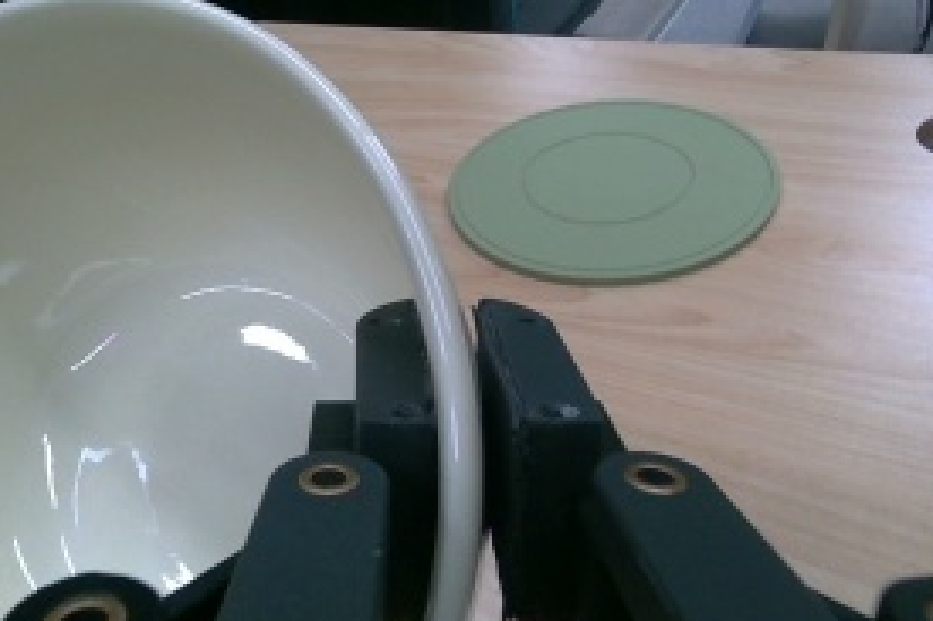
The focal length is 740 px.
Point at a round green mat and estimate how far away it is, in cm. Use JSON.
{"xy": [615, 188], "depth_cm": 36.5}
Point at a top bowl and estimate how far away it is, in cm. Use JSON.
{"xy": [42, 354], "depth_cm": 17.8}
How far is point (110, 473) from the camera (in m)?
0.175
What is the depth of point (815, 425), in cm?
25.1
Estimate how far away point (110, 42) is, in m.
0.134
